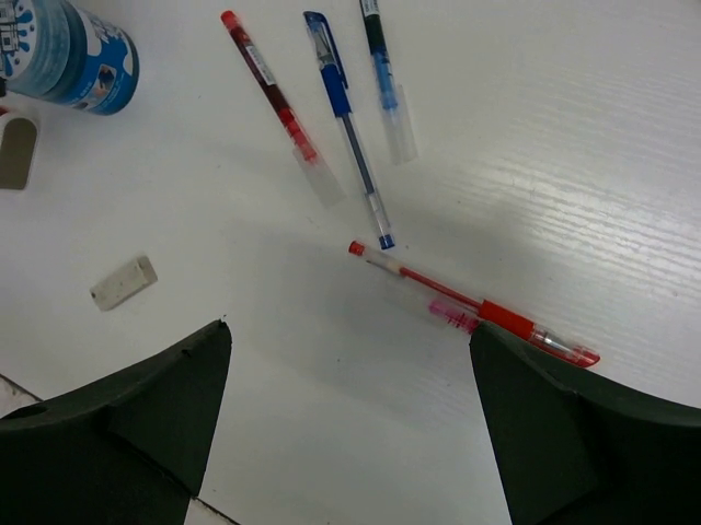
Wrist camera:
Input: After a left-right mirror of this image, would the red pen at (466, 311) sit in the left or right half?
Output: left
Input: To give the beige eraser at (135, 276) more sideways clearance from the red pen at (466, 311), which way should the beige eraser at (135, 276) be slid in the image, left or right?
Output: left
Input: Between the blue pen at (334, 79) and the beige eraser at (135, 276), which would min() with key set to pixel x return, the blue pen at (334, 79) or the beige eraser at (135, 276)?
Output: the beige eraser
